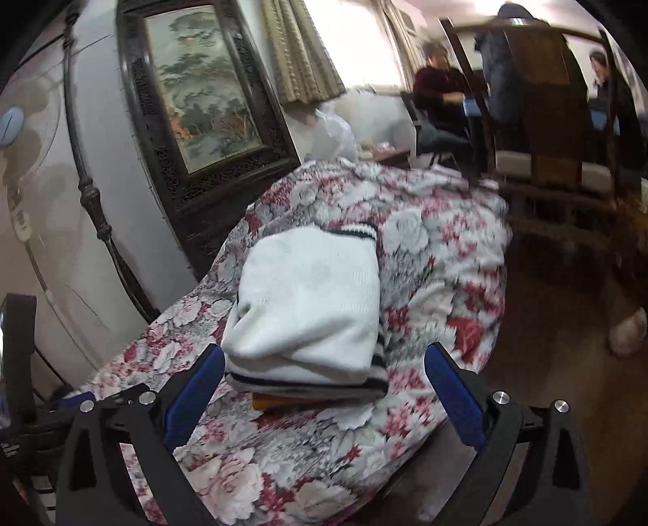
- Find the distance between the spot at (410, 362) and the camera.
- Around 0.305 m
- From this vantage point, how far off is the spot at (346, 163)?
- Around 0.631 m
- which one closer to camera, the spot at (473, 117) or the spot at (318, 422)?
- The spot at (318, 422)
